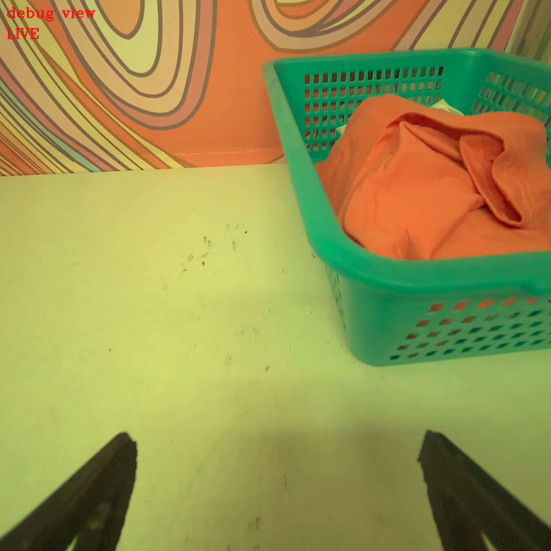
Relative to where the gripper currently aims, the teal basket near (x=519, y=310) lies 0.12 m to the right and 0.01 m up.
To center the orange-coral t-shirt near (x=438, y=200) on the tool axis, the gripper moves 0.10 m to the right and 0.04 m up.
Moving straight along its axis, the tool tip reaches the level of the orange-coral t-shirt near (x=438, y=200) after 0.13 m.
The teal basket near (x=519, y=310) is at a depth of 0.15 m.
